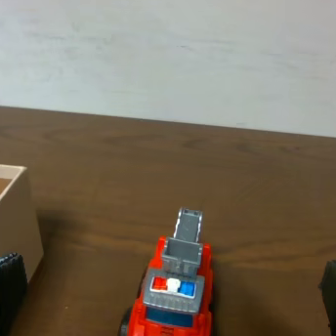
Which is closer to the camera if you compare the spot at pixel column 21, row 236 and the spot at pixel column 315, row 250?
spot at pixel column 21, row 236

Which is closer to the camera if you compare the spot at pixel column 167, row 77 and the truck @ column 173, row 299?
truck @ column 173, row 299

Which is closer to the camera if you compare the spot at pixel column 186, row 325 and the spot at pixel column 261, row 176?
spot at pixel column 186, row 325

Which is closer to the camera if you compare the spot at pixel column 176, row 252 and the spot at pixel column 55, row 34?
spot at pixel column 176, row 252

Estimate how far the truck @ column 173, row 299 lies from the spot at pixel column 186, row 325 in the physical scene. Use mm. Roughly is fine. Digits only.
21

